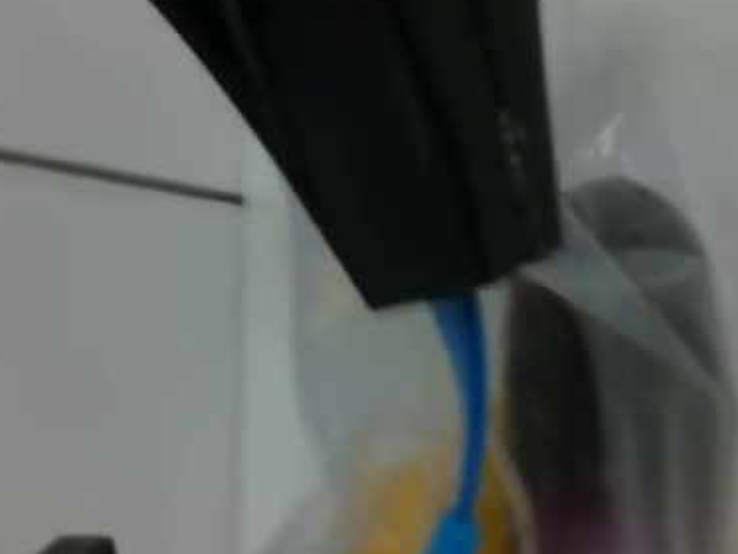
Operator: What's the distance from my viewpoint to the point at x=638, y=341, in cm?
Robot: approx. 25.5 cm
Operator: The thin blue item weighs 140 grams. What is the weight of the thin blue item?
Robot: 140 grams
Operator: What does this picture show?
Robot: A blurry close-up shows a black gripper-like part with a thin blue item below its tip, in front of clear plastic with dark and yellow-orange things behind or inside it.
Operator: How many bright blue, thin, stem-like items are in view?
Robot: There is one.
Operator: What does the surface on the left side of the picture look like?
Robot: It is a plain, pale grey-white surface with a thin dark line across part of it.
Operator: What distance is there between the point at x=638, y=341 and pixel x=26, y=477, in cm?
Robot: approx. 27.1 cm
